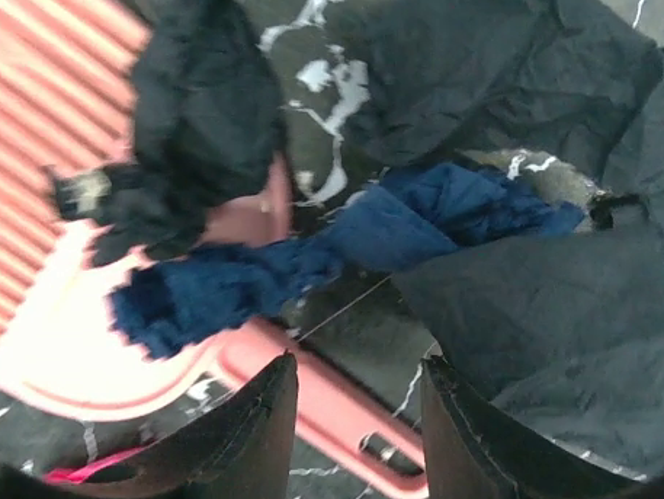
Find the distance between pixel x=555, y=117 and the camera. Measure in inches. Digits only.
5.0

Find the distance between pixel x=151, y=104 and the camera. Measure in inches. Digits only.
4.9

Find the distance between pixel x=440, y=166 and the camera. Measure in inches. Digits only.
4.8

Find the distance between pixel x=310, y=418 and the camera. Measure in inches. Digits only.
6.8

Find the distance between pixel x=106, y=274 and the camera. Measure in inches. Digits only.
6.4

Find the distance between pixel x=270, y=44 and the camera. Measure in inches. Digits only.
5.6

